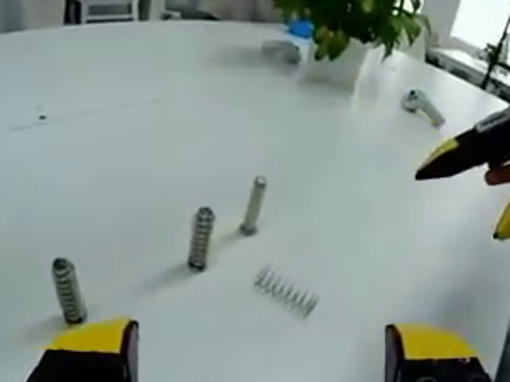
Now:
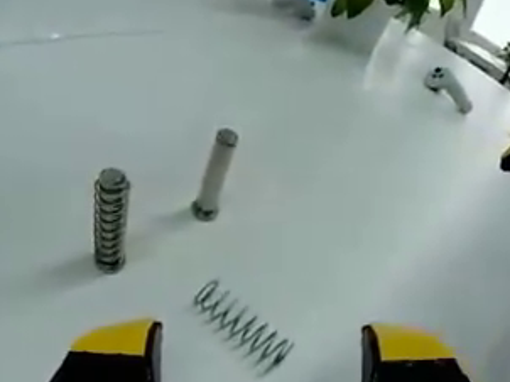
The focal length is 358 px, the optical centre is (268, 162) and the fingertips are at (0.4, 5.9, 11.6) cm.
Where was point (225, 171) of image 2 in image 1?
[260, 203]
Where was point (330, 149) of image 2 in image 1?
[329, 176]
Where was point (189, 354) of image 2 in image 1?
[257, 312]
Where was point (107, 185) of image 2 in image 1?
[203, 216]
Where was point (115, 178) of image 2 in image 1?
[206, 212]
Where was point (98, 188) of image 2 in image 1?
[197, 218]
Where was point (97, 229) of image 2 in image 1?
[193, 244]
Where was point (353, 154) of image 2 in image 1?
[347, 178]
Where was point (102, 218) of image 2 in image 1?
[197, 237]
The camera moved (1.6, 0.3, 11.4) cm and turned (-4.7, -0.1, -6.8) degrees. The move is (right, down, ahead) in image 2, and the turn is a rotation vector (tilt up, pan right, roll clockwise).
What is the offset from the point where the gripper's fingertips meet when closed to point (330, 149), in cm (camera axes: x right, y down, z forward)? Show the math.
Same point in image 1: (329, 176)
Lens distortion: small
Corrected for the turn = (329, 176) rotated by (4.7, 0.1, 6.8) degrees = (329, 154)
Parallax in y = 154 - 149 = 5 px, too small to triangulate
Depth by eye ≈ 33.0 cm
Right of the camera = (x - centre x) * depth / focal length = (330 - 268) * 33.0 / 358 = 5.7 cm
Down from the camera = (y - centre y) * depth / focal length = (149 - 162) * 33.0 / 358 = -1.2 cm
From the fingertips = (right, down, depth) - fingertips = (5.7, -1.2, 33.0) - (0.4, 5.9, 11.6) = (5.3, -7.1, 21.4) cm
Would closing now pinch that exact spot? no
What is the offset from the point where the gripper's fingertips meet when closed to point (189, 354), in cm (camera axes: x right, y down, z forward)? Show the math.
Same point in image 1: (257, 312)
Lens distortion: too large to triangulate
Depth by eye ≈ 14.1 cm
Right of the camera ≈ -3.5 cm
Down from the camera ≈ 8.5 cm
From the fingertips = (right, down, depth) - fingertips = (-3.5, 8.5, 14.1) - (0.4, 5.9, 11.6) = (-3.9, 2.6, 2.5) cm
Would closing now pinch that exact spot? no
